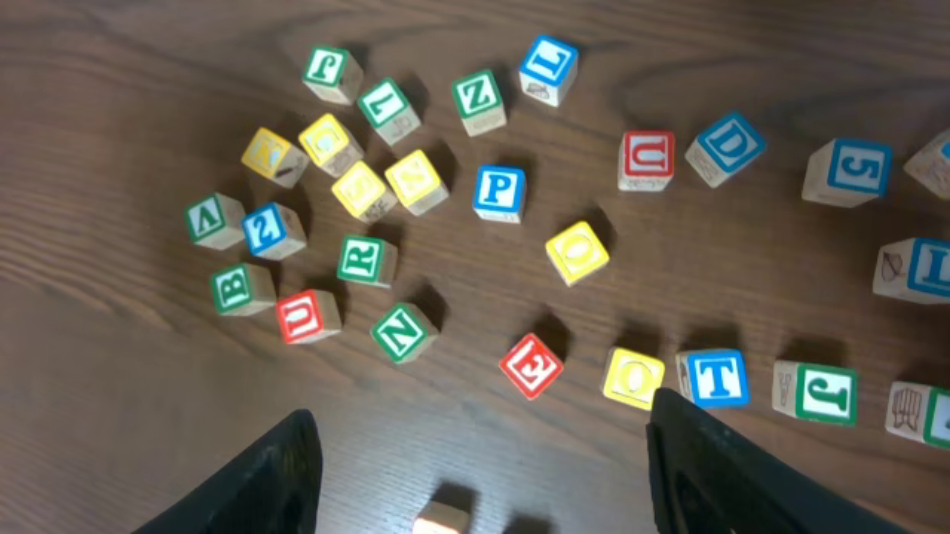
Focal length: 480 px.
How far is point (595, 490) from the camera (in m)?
0.31
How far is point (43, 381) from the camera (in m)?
0.39
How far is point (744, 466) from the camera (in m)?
0.06
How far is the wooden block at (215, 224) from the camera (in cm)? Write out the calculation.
Actual span ~ 4.2 cm
Edge pixels: (215, 193), (215, 248)
Apparent span = 248 - 193 = 55 px
Depth = focal length * actual span / apparent span = 480 * 4.2 / 55 = 36.7 cm
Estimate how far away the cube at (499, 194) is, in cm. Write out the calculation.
Actual span ~ 3.5 cm
Edge pixels: (496, 219), (503, 166)
Apparent span = sqrt((503 - 496)**2 + (219 - 166)**2) = 53 px
Depth = focal length * actual span / apparent span = 480 * 3.5 / 53 = 31.7 cm
